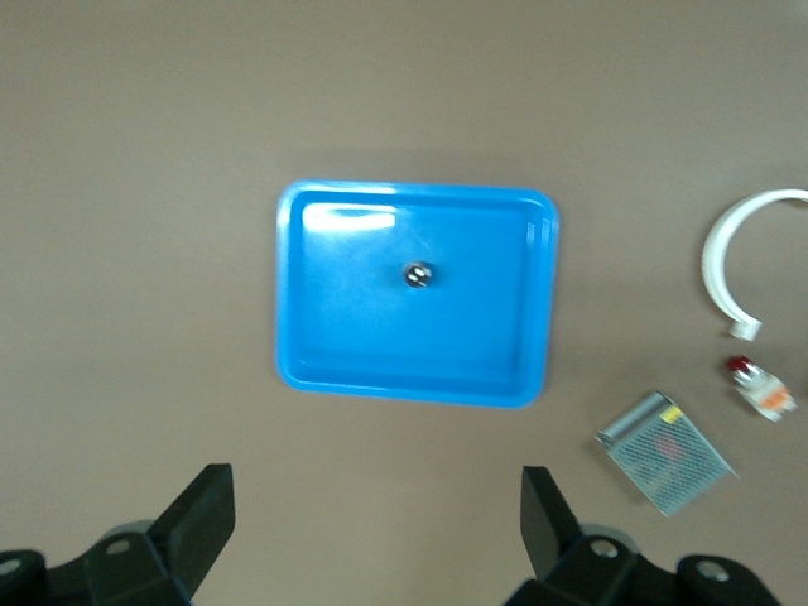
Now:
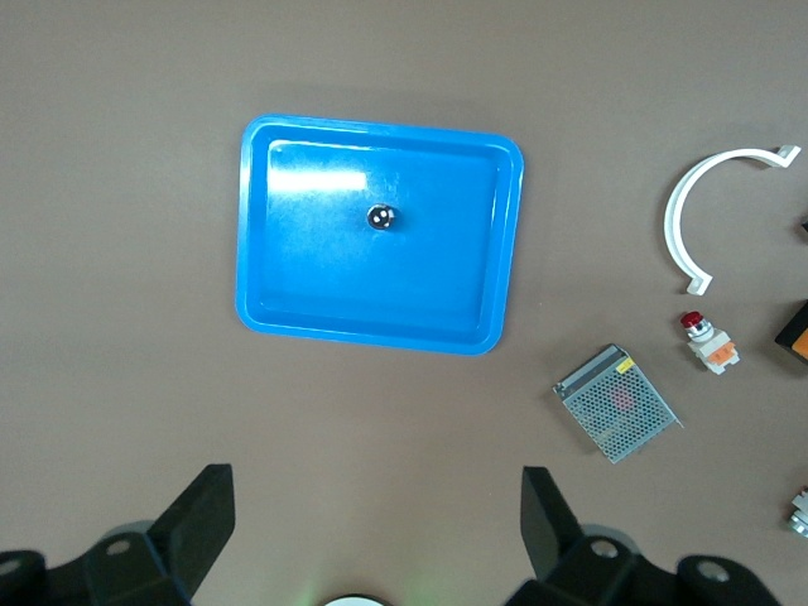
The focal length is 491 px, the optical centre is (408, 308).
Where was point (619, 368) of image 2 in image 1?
[664, 416]
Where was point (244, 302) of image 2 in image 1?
[284, 361]
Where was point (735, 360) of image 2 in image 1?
[790, 406]
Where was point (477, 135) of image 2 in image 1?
[510, 191]
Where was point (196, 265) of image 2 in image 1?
[237, 326]
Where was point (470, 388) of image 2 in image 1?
[512, 440]
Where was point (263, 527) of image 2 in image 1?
[307, 584]
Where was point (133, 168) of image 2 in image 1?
[176, 235]
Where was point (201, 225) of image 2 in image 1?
[241, 287]
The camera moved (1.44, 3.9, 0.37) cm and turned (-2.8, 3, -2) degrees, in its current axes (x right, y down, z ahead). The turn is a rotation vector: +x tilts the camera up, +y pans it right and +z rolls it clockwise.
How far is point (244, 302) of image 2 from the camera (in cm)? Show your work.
In image 1: (284, 361)
Lens distortion: small
Corrected for the turn = (284, 361) rotated by (2.8, -3, 2) degrees = (255, 333)
Disparity in y = 333 − 302 = 31 px
Pixels from centre = 333 − 308 = 25 px
Depth = (focal length × move down − pixels from centre × move ahead) ÷ disparity = (491 × 3.9 − 25 × 0.37) ÷ 31 = (1914.9 − 9.25) ÷ 31 = 1905.65 ÷ 31 = 61.5 cm
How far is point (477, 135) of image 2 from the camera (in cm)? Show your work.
In image 1: (510, 191)
Lens distortion: small
Corrected for the turn = (510, 191) rotated by (2.8, -3, 2) degrees = (489, 170)
Disparity in y = 170 − 135 = 35 px
Pixels from centre = 170 − 308 = -138 px
Depth = (focal length × move down − pixels from centre × move ahead) ÷ disparity = (491 × 3.9 − (-138) × 0.37) ÷ 35 = (1914.9 − (-51.06)) ÷ 35 = 1965.96 ÷ 35 = 56.2 cm
